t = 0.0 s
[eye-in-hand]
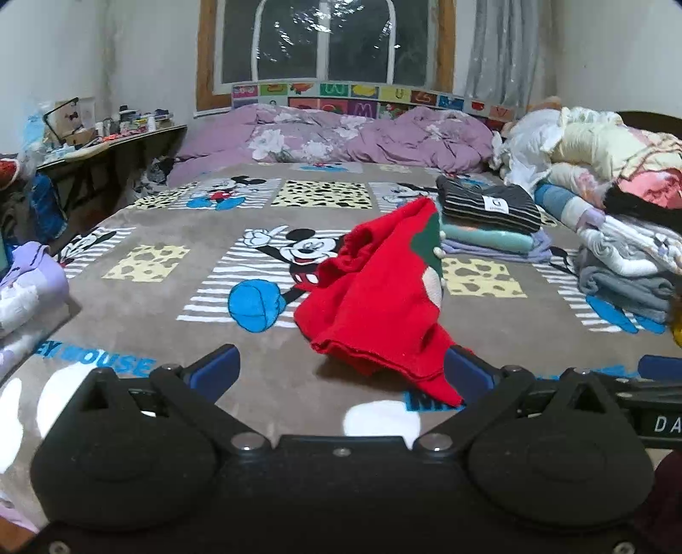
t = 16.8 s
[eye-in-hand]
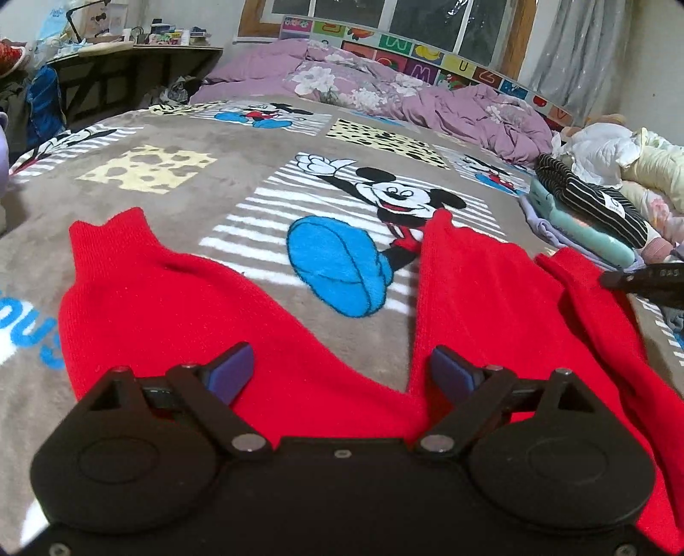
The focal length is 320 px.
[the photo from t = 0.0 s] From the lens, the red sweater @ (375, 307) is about 29.6 cm away.
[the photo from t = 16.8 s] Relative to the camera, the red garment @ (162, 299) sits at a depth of 15.3 cm.
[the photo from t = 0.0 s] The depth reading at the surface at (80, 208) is 141.5 cm.
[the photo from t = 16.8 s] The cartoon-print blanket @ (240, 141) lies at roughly 45.0 cm from the camera.
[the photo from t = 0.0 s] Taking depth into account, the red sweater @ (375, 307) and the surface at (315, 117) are 152.0 cm apart.
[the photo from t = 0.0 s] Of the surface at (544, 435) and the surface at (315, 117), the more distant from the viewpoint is the surface at (315, 117).
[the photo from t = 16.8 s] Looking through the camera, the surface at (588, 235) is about 39.5 cm away.
